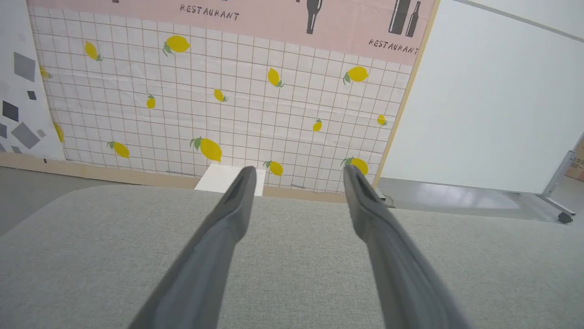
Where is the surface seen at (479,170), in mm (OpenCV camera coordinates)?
(1003, 79, 1148)

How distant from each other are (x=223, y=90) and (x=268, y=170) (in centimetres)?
33.8

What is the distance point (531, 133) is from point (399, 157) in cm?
69.4

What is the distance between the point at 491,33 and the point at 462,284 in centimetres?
108.7

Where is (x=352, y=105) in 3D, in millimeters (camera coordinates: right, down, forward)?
(219, -179, 787)

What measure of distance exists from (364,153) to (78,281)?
838mm

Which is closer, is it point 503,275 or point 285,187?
point 503,275

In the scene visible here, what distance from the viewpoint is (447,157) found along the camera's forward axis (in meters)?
1.105

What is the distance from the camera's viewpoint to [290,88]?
0.757m

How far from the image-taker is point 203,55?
2.290ft

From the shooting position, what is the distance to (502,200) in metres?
1.178

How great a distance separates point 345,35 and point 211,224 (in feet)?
2.512

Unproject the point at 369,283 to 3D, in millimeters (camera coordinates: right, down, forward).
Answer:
(88, 143, 245)

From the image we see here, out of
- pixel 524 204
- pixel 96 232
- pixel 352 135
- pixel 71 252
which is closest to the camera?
pixel 71 252

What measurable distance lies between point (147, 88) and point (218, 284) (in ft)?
2.792

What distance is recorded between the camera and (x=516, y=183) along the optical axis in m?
1.196

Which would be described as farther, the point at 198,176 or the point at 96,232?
the point at 198,176

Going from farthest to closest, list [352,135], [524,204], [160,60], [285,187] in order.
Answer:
[524,204] → [285,187] → [352,135] → [160,60]

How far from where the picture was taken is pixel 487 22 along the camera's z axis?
33.56 inches

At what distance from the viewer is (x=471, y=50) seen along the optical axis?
895mm

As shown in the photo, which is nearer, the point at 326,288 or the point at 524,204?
the point at 326,288

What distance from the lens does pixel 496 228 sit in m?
0.393

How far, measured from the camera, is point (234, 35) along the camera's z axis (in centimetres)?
68.0
